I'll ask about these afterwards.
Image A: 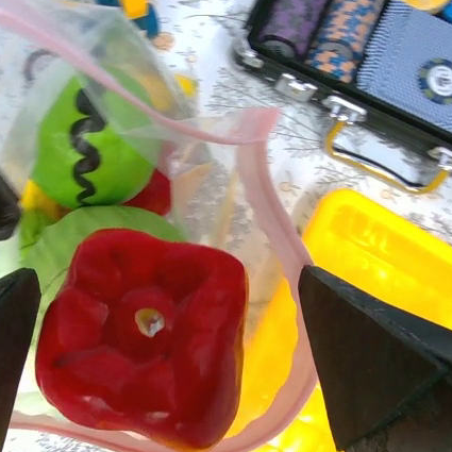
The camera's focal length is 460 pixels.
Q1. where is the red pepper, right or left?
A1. Left.

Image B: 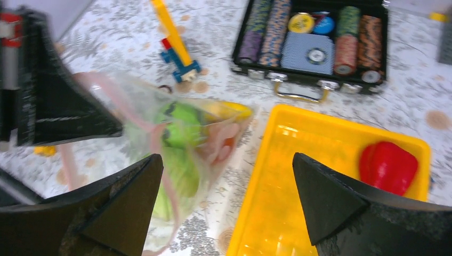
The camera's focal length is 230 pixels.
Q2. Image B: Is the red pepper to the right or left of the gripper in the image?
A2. Right.

